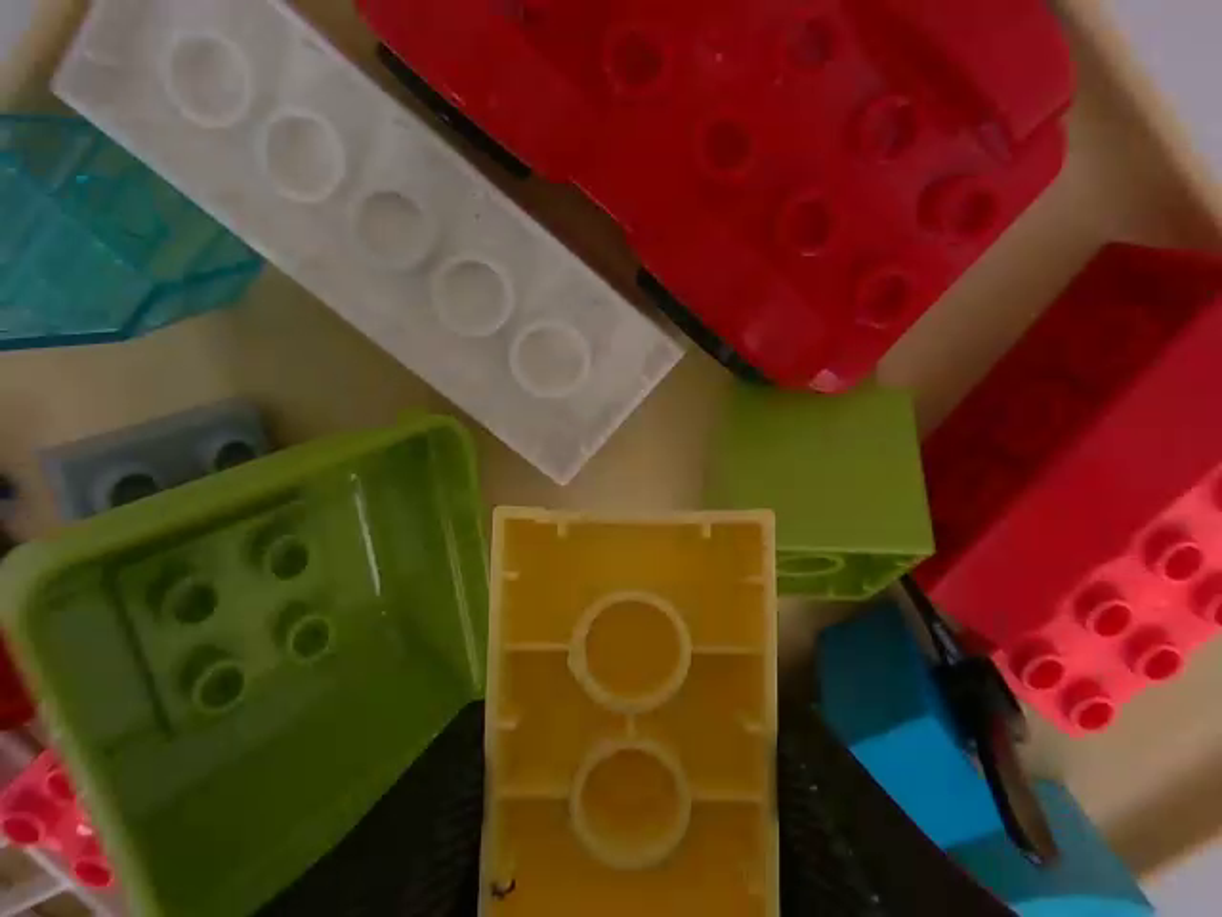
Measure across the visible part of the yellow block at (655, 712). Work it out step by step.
Actual span ≈ 3.1 cm
Endpoints: (489, 712), (776, 712)
Apparent span = 776 - 489 = 287 px
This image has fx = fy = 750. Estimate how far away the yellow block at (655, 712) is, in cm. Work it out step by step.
Distance from the camera = focal length * actual span / apparent span = 750 * 3.1 / 287 = 8.1 cm
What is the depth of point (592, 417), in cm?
12.9
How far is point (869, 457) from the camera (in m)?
0.124
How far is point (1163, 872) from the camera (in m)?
0.176
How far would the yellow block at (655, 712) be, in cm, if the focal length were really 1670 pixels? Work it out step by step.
Distance from the camera = focal length * actual span / apparent span = 1670 * 3.1 / 287 = 18.0 cm
